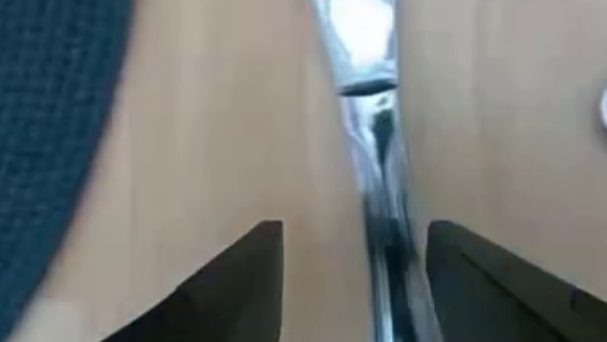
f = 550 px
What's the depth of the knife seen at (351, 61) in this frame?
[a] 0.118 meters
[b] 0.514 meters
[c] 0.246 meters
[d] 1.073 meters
a

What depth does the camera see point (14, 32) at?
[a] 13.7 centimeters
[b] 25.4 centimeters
a

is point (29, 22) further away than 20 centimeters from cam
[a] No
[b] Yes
a

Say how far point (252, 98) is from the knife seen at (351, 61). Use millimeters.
25 millimeters

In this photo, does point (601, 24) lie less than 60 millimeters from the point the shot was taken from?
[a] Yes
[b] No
b

